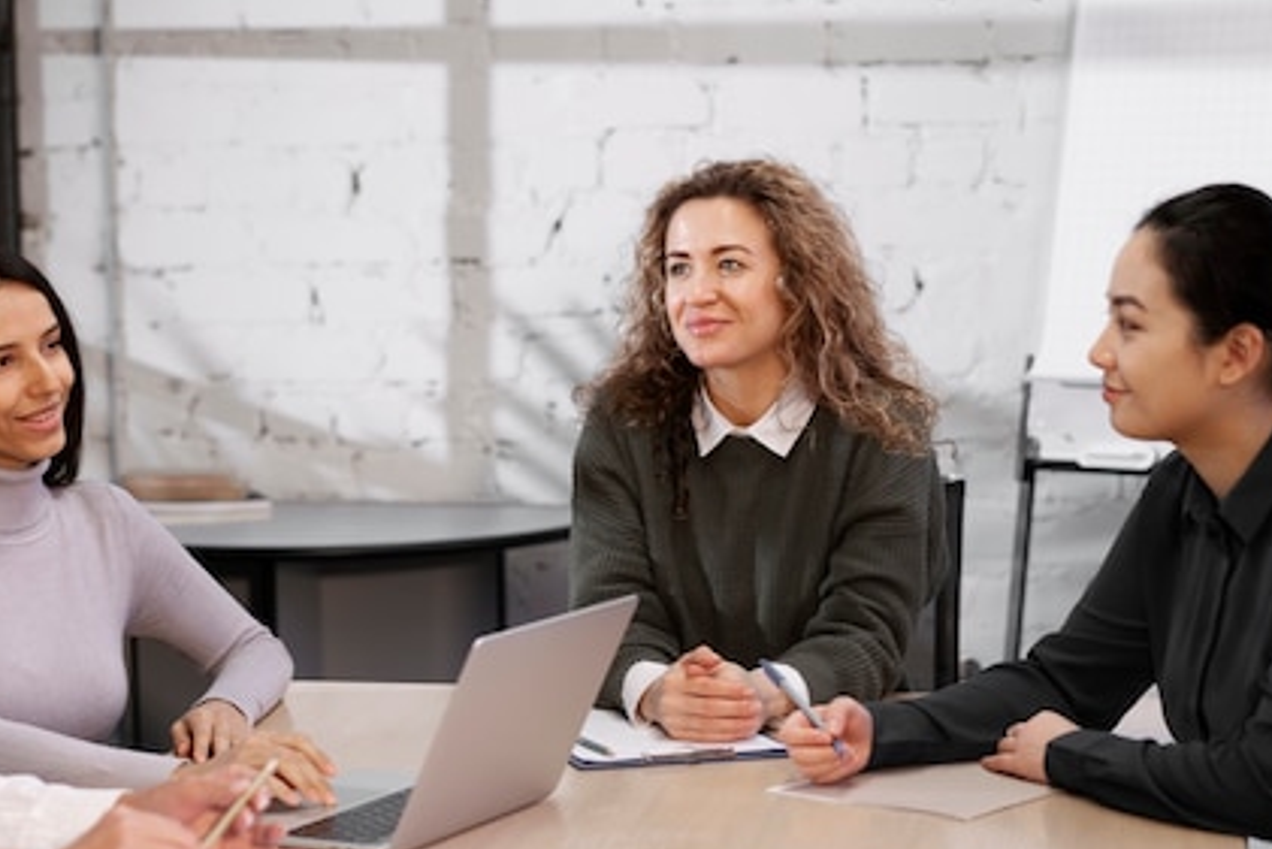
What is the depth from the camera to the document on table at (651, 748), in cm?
243.0
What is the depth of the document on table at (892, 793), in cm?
226.6
